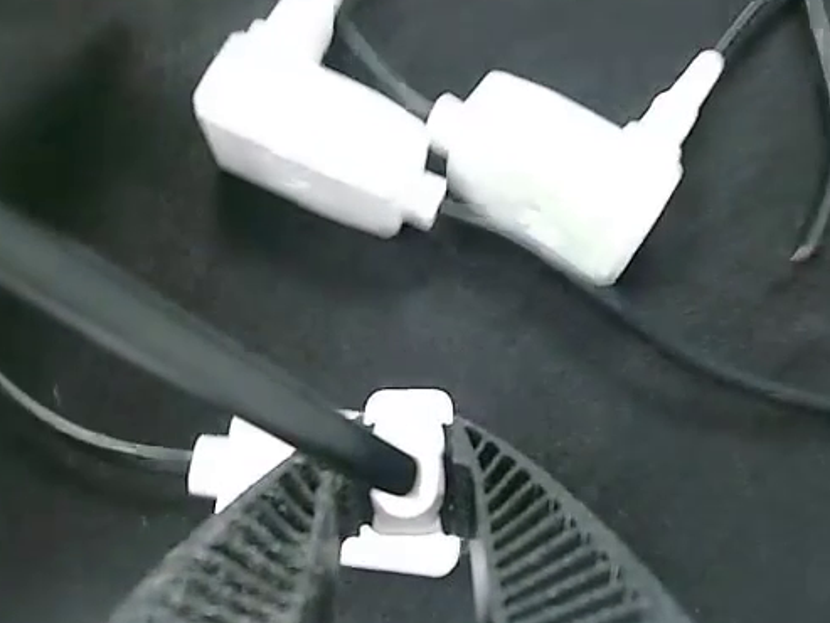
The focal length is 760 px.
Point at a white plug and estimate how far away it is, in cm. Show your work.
Location: (566, 182)
Edge pixels: (487, 76), (677, 181)
Size in the image = sqrt((677 - 487)**2 + (181 - 76)**2) = 217 px
Actual size ~ 4.8 cm
Depth = focal length * actual size / size in the image = 760 * 4.8 / 217 = 16.8 cm
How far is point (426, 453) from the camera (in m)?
0.123
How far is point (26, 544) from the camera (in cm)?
16.3
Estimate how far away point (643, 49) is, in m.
0.201
